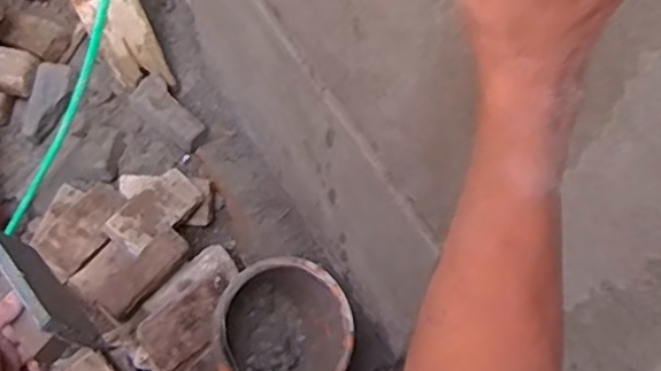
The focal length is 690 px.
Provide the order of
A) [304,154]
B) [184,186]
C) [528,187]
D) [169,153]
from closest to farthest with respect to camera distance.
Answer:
[528,187] → [304,154] → [184,186] → [169,153]

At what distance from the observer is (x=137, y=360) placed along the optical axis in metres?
1.418

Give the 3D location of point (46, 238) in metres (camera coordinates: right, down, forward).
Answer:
(-0.591, 0.110, 1.402)

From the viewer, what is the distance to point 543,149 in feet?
0.953

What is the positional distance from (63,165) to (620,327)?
1397mm

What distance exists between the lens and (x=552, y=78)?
11.06 inches

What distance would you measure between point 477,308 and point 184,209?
119.9cm

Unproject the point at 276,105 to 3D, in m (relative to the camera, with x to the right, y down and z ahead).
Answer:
(-0.100, -0.149, 1.276)

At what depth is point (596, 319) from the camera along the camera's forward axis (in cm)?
65.2

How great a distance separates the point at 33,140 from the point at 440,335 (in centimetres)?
163.5

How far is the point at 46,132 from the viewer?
1747 mm

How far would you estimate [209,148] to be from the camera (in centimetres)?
171.0

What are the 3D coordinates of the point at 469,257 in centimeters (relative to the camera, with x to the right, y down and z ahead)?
(6.3, 3.3, 32.0)

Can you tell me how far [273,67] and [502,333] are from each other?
948 millimetres

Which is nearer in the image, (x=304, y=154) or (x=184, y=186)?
(x=304, y=154)

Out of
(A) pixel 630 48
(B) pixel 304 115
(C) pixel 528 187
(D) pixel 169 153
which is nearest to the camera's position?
(C) pixel 528 187

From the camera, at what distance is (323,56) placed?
0.955 m

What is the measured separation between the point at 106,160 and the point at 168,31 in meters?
0.487

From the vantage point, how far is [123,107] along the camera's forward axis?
1813 millimetres

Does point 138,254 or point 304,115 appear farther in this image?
point 138,254

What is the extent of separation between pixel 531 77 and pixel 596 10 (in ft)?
0.108

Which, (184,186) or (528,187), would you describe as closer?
(528,187)

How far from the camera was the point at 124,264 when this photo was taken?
1.448m
